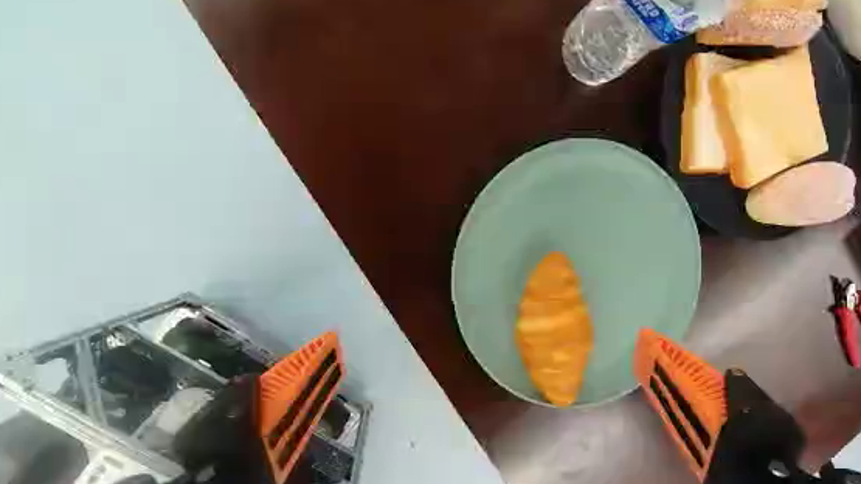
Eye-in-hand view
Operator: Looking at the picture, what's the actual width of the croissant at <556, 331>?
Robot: about 6.8 cm
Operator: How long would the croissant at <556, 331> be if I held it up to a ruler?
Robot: about 14.0 cm
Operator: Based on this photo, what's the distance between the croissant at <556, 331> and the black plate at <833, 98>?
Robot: about 42.2 cm
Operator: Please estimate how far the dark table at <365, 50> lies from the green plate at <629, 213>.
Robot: about 28.2 cm
